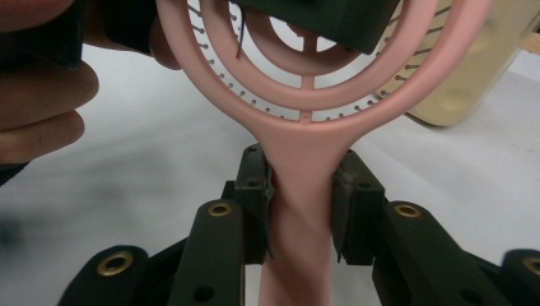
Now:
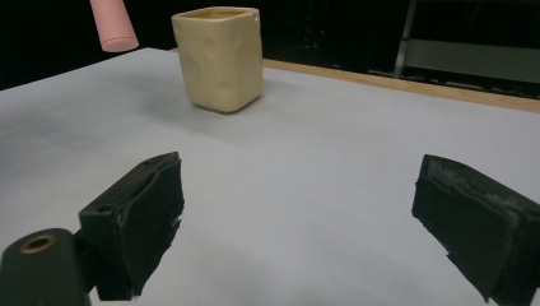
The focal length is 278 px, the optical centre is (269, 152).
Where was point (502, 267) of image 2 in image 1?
on the gripper
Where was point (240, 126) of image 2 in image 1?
[459, 161]
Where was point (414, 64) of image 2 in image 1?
out of view
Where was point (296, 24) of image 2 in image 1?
out of view
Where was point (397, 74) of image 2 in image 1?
out of view
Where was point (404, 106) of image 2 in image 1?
out of view
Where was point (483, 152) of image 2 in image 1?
out of view
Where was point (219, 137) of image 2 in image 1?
[431, 178]
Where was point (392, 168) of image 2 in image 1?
out of view
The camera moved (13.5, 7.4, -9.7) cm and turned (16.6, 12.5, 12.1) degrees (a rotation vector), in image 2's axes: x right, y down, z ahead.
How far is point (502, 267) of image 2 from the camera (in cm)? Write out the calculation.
In image 1: it moves with the camera, so can't triangulate
Estimated depth ≈ 6.2 cm
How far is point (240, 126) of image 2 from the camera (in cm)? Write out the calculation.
In image 1: (459, 161)
Lens distortion: small
Without the rotation = (459, 161) rotated by (-16.6, -12.5, -12.1) degrees = (391, 207)
Parallax in x = 391 - 240 = 151 px
Pixels from centre = 391 - 269 = 122 px
Depth = (focal length × move right - pixels from centre × move ahead) / parallax = (278 × 13.5 - 122 × (-9.7)) / 151 = (3753 - (-1183.4)) / 151 = 4936.4 / 151 = 32.7 cm
